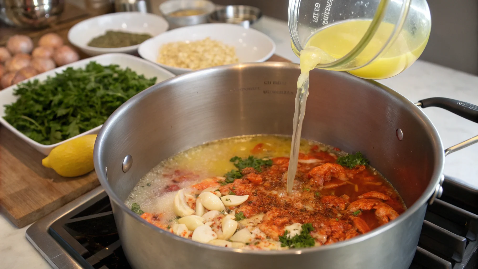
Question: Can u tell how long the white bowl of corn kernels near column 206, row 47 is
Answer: A ruler laid along the white bowl of corn kernels near column 206, row 47 would read about 223 mm.

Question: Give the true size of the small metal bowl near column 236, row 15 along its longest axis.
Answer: The maximum extent of the small metal bowl near column 236, row 15 is roughly 102 mm.

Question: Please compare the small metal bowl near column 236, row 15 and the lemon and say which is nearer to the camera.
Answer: Between the small metal bowl near column 236, row 15 and the lemon, the one closer to the camera is the lemon.

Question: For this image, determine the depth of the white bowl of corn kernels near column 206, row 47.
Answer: The white bowl of corn kernels near column 206, row 47 has a depth from the camera of 957 mm.

